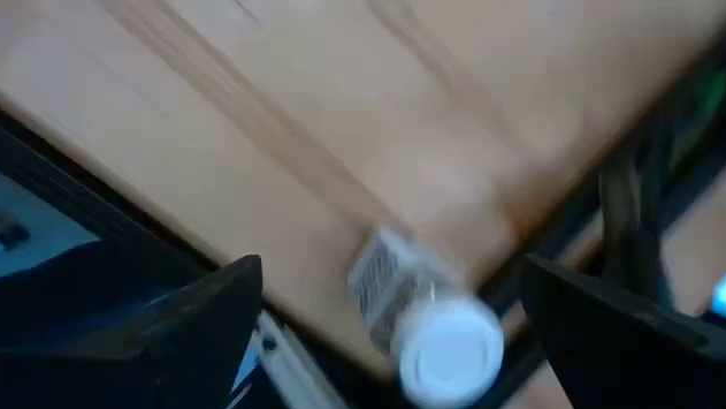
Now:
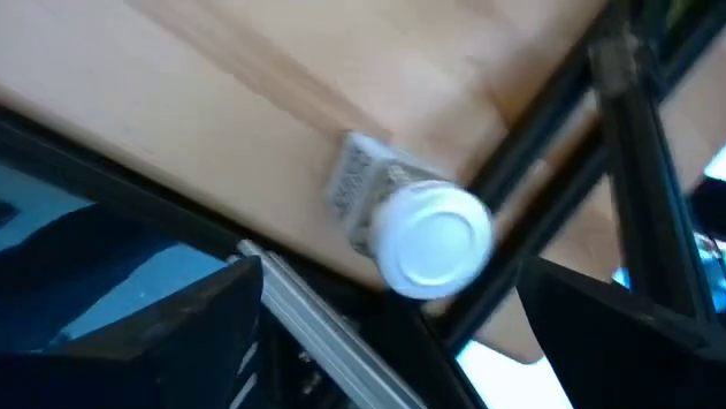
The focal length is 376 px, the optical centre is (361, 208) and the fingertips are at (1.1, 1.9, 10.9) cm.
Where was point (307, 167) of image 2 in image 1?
[332, 252]
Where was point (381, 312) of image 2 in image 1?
[381, 407]
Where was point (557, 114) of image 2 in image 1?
[567, 234]
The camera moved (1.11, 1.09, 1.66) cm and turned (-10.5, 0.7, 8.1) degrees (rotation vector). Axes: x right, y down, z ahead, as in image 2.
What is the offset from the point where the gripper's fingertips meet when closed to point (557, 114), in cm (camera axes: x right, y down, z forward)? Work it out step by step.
In image 1: (567, 234)
Lens distortion: small
Corrected for the turn = (567, 234) rotated by (10.5, -0.7, -8.1) degrees = (560, 136)
Parallax in y = 136 − 114 = 22 px
Pixels from centre = 136 − 208 = -72 px
Depth = (focal length × move down − pixels from centre × move ahead) / parallax = (376 × 1.09 − (-72) × 1.66) / 22 = (409.84 − (-119.52)) / 22 = 529.36 / 22 = 24.1 cm
Right of the camera ≈ 12.7 cm
Down from the camera ≈ -6.1 cm
Offset = (right, down, depth) − fingertips = (12.7, -6.1, 24.1) − (1.1, 1.9, 10.9) = (11.6, -8.0, 13.2) cm
If I closed now, would that point be between the fingertips? no
